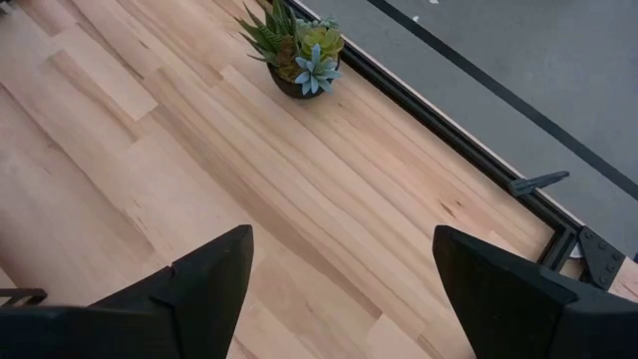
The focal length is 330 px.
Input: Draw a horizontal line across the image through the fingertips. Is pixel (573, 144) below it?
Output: No.
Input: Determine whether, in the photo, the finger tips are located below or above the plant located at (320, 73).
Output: Below.
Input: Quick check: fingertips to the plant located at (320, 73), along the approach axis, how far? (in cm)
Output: Approximately 33.8 cm.
